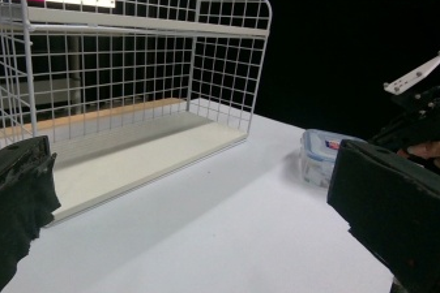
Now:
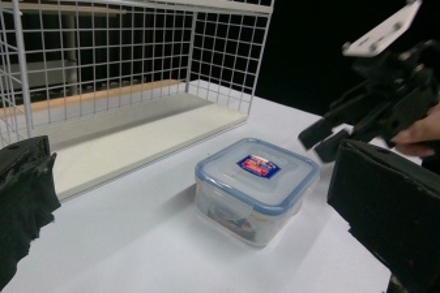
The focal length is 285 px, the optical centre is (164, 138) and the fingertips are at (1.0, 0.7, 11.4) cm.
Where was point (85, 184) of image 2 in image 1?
[88, 202]
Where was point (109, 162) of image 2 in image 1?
[111, 179]
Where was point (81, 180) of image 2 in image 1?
[84, 198]
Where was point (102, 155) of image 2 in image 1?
[105, 173]
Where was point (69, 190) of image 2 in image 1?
[73, 208]
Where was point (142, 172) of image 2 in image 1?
[145, 189]
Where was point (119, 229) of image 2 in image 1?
[124, 245]
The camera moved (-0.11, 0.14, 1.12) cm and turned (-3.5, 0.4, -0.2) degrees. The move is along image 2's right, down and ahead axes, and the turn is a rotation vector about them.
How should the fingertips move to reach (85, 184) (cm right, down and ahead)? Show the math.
Match in image 1: (88, 202)
Lens distortion: small
Without the rotation = (88, 202) rotated by (3.5, -0.4, 0.2) degrees = (87, 184)
Disparity in x = 87 - 85 = 2 px, too small to triangulate
Depth ≈ 30.1 cm
Right of the camera = (x - centre x) × depth / focal length = (85 - 164) × 30.1 / 285 = -8.3 cm
Down from the camera = (y - centre y) × depth / focal length = (184 - 138) × 30.1 / 285 = 4.9 cm
From the fingertips = (right, down, depth) - fingertips = (-8.3, 4.9, 30.1) - (1.0, 0.7, 11.4) = (-9.3, 4.2, 18.7) cm
Would the fingertips close on that exact spot? no
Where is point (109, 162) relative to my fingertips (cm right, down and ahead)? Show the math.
Match in image 1: (111, 179)
Lens distortion: small
Without the rotation = (111, 179) rotated by (3.5, -0.4, 0.2) degrees = (109, 161)
Disparity in y = 161 - 162 = -1 px, too small to triangulate
Depth ≈ 34.1 cm
Right of the camera = (x - centre x) × depth / focal length = (109 - 164) × 34.1 / 285 = -6.6 cm
Down from the camera = (y - centre y) × depth / focal length = (162 - 138) × 34.1 / 285 = 2.9 cm
From the fingertips = (right, down, depth) - fingertips = (-6.6, 2.9, 34.1) - (1.0, 0.7, 11.4) = (-7.6, 2.2, 22.7) cm
Would the fingertips close on that exact spot? no
